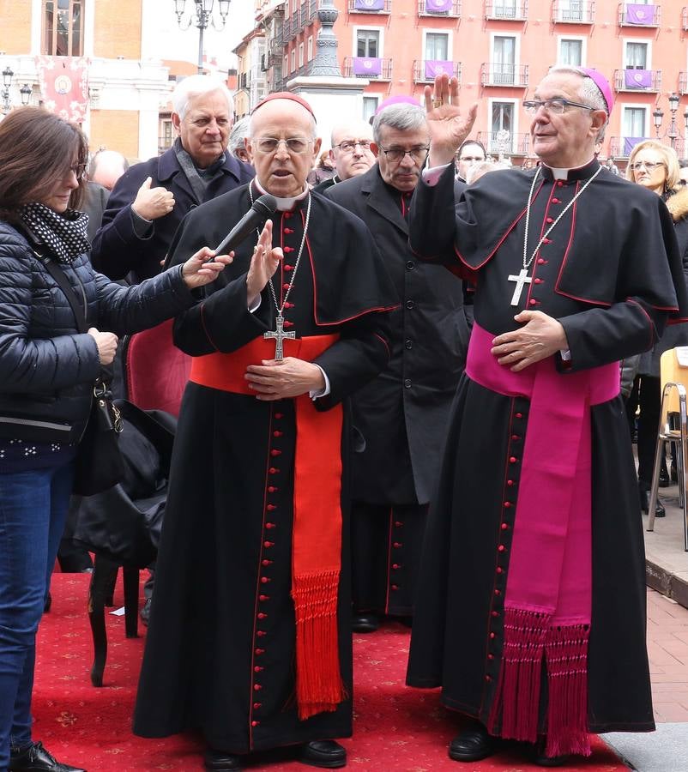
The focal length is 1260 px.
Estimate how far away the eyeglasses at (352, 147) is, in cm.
649.2
